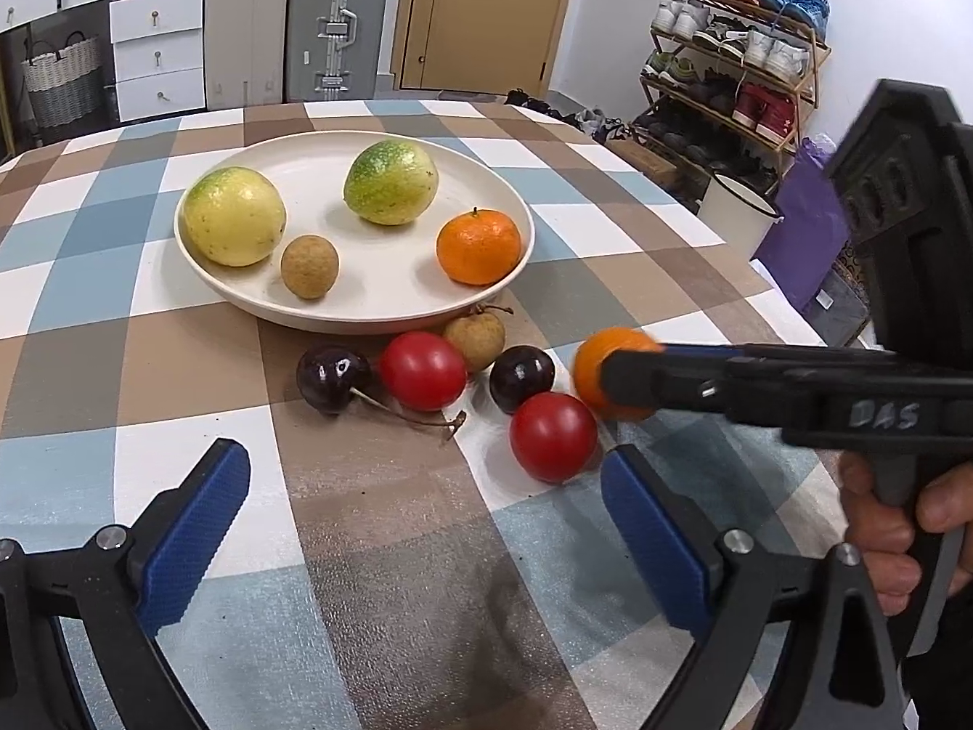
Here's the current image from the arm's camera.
From this view, does the small brown fruit at x=309, y=266 appear wider than 0.5 inches? Yes.
Looking at the small brown fruit at x=309, y=266, would the shoe rack at x=769, y=76 have to come closer to the camera or go farther from it to end up there? Closer.
Judging by the image, which way, down or up, should the small brown fruit at x=309, y=266 go to reach the shoe rack at x=769, y=76? Up.
